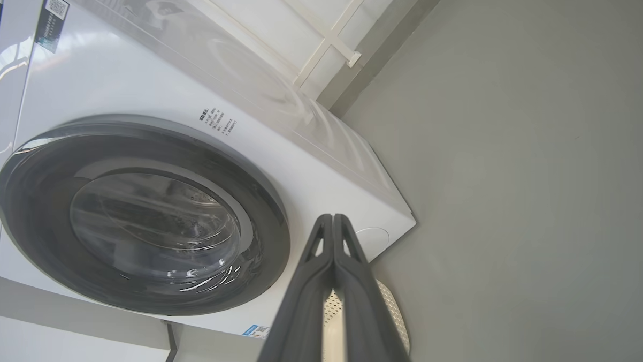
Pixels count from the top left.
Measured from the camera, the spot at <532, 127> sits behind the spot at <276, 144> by 2.5 in.
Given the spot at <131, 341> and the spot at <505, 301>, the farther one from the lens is the spot at <131, 341>.
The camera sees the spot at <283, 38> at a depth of 40.7 in.
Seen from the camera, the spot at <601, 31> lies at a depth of 17.1 in.
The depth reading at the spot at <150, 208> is 18.1 in.
